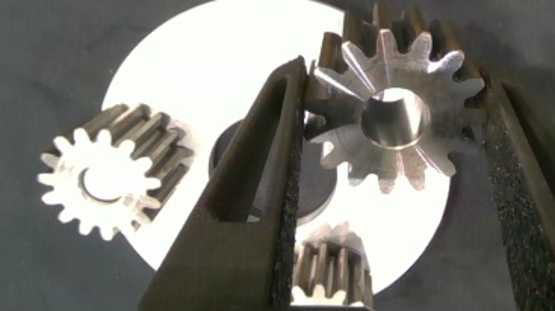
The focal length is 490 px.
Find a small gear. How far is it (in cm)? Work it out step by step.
Position in the image: (112, 177)
Endpoints: (86, 122), (144, 224)
Span in the image = √((144 - 86)² + (224 - 122)²) = 117 px
Actual span ≈ 3.9 cm
Depth = focal length × actual span / span in the image = 490 × 3.9 / 117 = 16.3 cm
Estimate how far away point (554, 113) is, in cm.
19.0
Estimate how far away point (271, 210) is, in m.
0.08
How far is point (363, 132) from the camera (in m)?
0.11
